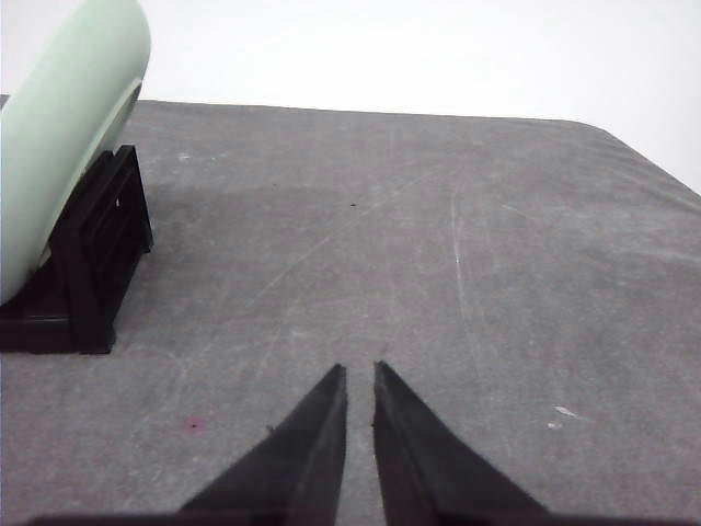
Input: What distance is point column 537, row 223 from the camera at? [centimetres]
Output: Point column 537, row 223 sits about 45.1 centimetres away.
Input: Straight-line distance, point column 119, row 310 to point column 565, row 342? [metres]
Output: Just about 0.282 metres.
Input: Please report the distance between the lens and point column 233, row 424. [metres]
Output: Roughly 0.248 metres.
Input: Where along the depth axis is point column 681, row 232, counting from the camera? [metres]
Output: 0.454 metres or so.
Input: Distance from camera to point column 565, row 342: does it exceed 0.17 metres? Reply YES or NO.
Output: YES
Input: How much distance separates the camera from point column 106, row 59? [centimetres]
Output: It's 21.8 centimetres away.
